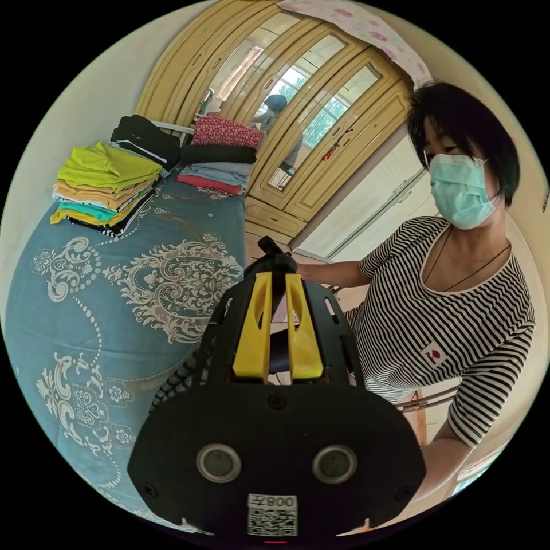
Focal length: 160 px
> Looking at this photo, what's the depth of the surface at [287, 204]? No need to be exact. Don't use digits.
One hundred forty-five centimetres
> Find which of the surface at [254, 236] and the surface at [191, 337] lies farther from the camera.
The surface at [254, 236]
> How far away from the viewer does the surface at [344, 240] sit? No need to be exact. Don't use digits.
One hundred ninety-four centimetres
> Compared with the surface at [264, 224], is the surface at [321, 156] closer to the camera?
Yes
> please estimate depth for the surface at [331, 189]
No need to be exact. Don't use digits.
One hundred thirty-nine centimetres
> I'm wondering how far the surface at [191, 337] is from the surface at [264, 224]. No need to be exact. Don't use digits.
One hundred forty-six centimetres
